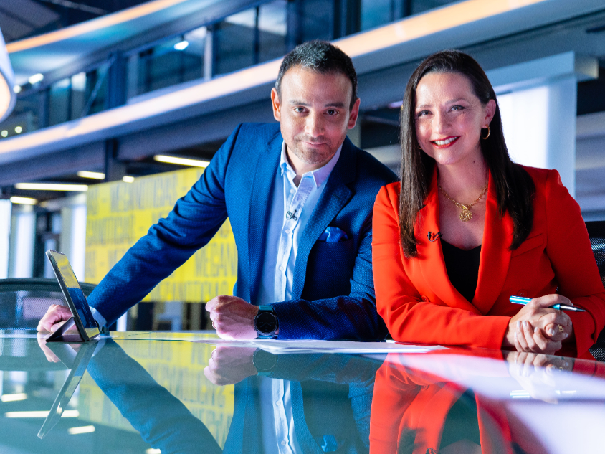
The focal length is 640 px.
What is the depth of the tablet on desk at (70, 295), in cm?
143.8
